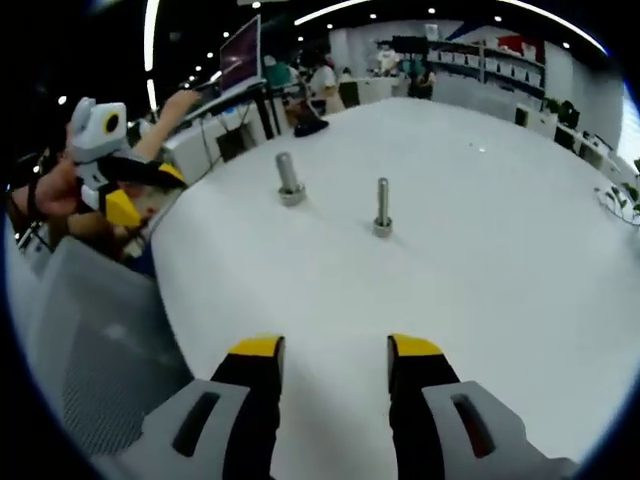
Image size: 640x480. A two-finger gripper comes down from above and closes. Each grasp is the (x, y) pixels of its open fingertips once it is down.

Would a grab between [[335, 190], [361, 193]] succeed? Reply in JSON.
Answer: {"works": false, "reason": "misses"}

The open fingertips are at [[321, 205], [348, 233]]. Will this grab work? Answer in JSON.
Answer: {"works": false, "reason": "misses"}

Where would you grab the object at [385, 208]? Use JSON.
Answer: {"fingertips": [[355, 207], [411, 209]]}

